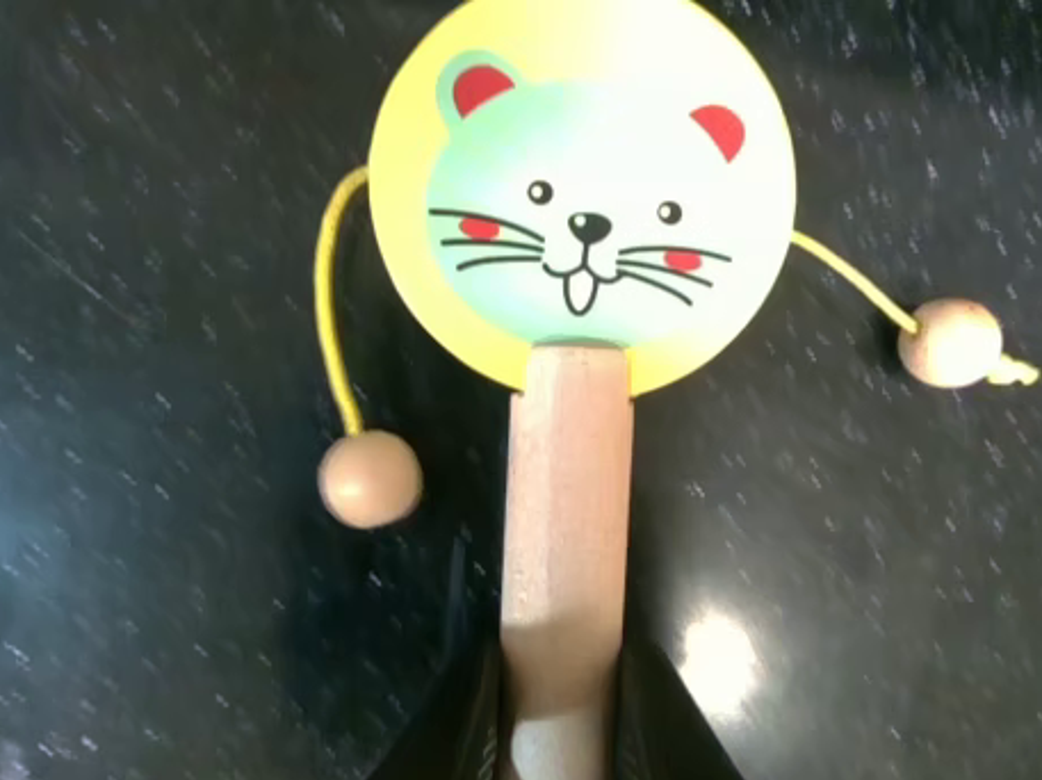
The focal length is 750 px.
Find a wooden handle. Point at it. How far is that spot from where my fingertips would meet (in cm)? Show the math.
Where the fingertips would meet: pixel (561, 647), depth ~ 9.9 cm
Wooden handle: pixel (568, 525), depth ~ 8.2 cm
Ahead = object depth - fingertip depth = 8.2 - 9.9 = -1.7 cm
Right of the fingertips ~ 0.1 cm
Down from the fingertips ~ -1.9 cm
Distance = sqrt(ahead**2 + right**2 + down**2) = sqrt((-1.7)**2 + 0.1**2 + (-1.9)**2) = 2.6 cm
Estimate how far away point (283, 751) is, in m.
0.097
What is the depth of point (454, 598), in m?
0.098
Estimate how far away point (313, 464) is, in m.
0.096
